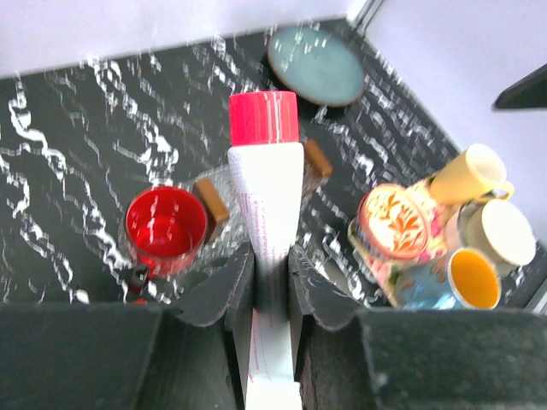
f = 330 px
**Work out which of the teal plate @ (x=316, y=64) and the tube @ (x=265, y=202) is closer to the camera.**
The tube.

